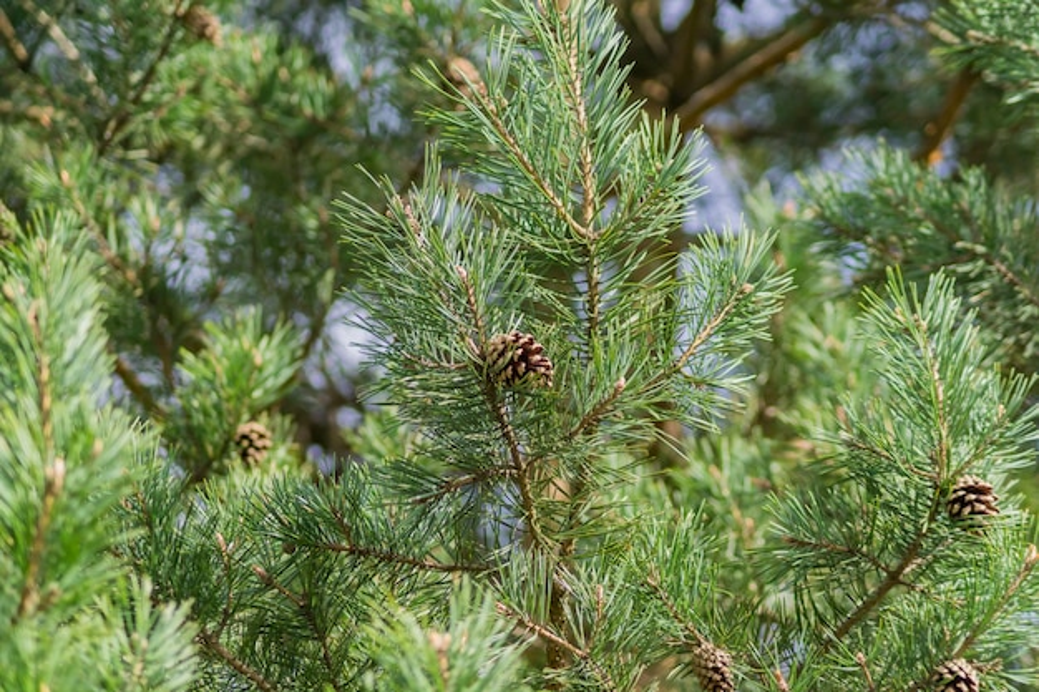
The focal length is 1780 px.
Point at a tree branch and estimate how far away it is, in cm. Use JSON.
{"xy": [747, 72], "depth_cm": 218.6}
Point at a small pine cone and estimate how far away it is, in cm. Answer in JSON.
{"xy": [518, 360], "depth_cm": 114.6}
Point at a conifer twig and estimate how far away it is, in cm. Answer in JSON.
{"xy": [502, 415], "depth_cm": 118.0}
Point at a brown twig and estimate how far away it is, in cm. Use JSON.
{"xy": [525, 161], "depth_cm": 118.1}
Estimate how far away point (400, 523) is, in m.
1.246
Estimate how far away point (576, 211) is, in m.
1.231
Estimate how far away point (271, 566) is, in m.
1.256
